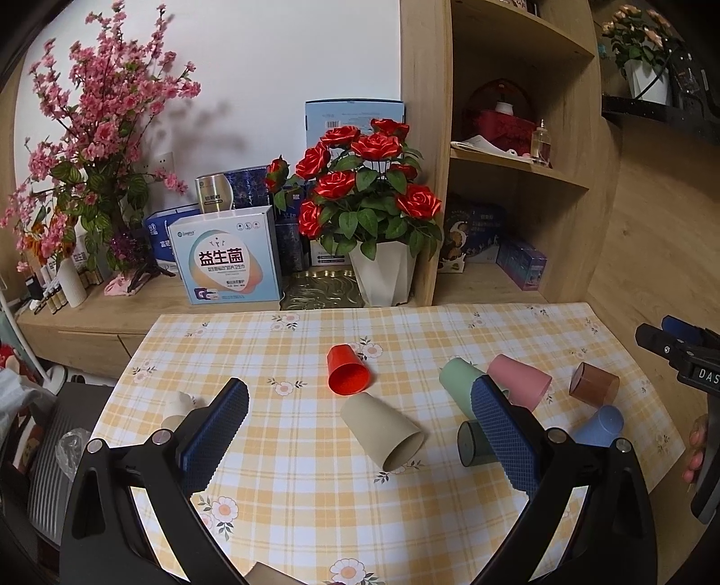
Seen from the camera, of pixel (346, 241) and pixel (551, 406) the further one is pixel (346, 241).
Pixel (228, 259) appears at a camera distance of 62 cm.
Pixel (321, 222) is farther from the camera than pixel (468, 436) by 18 cm.
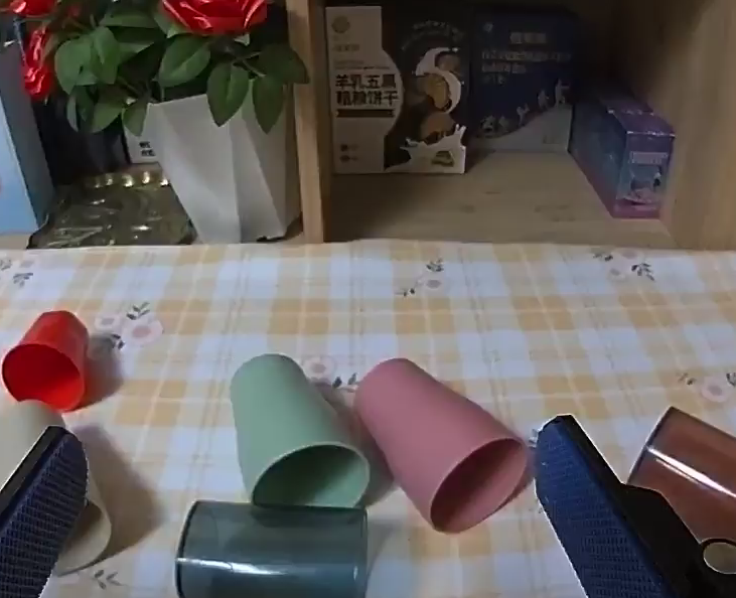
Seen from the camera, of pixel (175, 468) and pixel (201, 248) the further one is pixel (201, 248).
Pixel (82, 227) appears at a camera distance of 70 cm.
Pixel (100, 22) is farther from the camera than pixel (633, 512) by 34 cm.
